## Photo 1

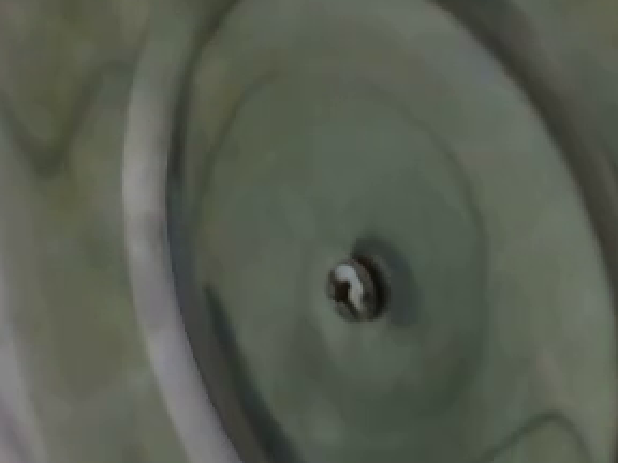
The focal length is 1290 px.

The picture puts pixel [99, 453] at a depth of 239 mm.
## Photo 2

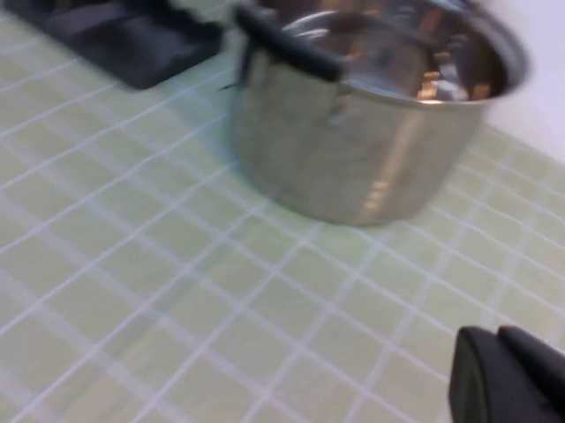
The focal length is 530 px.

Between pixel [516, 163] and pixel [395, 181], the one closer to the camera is pixel [395, 181].
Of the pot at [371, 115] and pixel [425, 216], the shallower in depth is the pot at [371, 115].
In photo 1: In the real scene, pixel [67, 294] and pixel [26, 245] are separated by 12 mm, point to point.
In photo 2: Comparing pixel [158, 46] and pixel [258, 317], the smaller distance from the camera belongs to pixel [258, 317].
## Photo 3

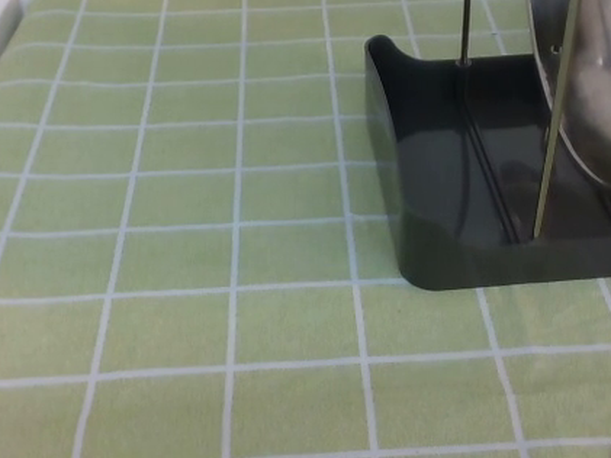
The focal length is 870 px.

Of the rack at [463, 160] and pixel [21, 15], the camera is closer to the rack at [463, 160].
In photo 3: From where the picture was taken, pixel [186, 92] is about 491 mm away.
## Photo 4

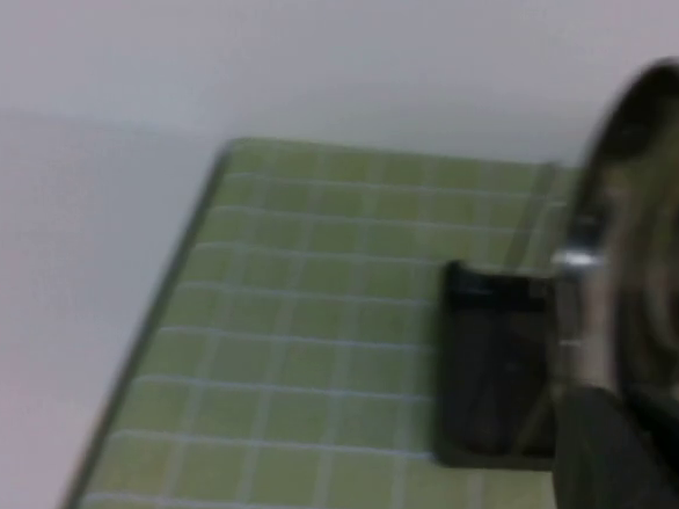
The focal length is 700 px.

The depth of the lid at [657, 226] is 427 mm.
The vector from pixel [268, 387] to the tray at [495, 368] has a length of 170 mm.
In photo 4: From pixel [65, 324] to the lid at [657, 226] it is 428 mm.
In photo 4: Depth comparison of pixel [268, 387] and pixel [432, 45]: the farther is pixel [432, 45].
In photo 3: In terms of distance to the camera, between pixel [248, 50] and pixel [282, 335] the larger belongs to pixel [248, 50].
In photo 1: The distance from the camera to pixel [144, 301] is 243 mm.
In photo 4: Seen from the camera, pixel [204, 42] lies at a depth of 626 mm.
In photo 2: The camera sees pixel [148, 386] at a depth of 310 mm.
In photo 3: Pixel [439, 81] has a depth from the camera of 463 mm.
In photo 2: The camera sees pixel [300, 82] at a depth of 348 mm.
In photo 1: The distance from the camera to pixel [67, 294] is 243 mm.
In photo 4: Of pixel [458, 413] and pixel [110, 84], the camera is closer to pixel [458, 413].
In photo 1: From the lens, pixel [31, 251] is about 241 mm away.
